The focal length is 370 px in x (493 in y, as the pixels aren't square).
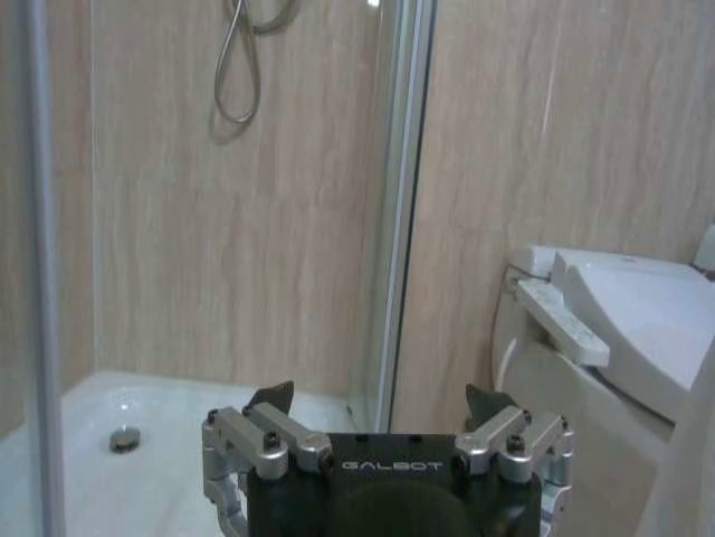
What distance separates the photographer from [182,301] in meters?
1.112

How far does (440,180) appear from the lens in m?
1.152

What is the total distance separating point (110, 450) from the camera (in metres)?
0.913

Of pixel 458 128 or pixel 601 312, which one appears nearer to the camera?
pixel 601 312

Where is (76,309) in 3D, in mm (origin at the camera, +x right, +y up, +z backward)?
(-823, -88, -1029)

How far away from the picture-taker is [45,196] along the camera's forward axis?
31.5 centimetres

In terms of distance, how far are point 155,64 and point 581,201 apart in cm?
134.8

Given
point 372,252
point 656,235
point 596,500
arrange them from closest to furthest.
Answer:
point 596,500 → point 372,252 → point 656,235

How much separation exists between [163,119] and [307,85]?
423 millimetres

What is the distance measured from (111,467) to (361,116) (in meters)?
0.954

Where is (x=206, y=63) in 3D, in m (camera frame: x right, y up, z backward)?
(-0.457, 0.442, -1.045)

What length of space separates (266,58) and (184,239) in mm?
469

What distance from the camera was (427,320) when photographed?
119.7cm

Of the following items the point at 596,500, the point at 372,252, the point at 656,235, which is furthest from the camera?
the point at 656,235

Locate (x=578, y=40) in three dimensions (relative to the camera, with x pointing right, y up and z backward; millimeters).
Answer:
(669, 535, -1147)

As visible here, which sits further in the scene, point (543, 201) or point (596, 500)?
point (543, 201)

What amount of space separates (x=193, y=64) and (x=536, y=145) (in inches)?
41.70

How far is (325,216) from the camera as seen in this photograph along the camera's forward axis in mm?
1120

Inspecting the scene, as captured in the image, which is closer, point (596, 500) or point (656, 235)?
point (596, 500)

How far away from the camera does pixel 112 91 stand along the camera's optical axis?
40.48 inches

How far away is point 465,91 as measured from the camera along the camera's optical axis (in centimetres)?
112.9

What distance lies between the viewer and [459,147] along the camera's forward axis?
1.146m

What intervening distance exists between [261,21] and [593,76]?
3.396 ft
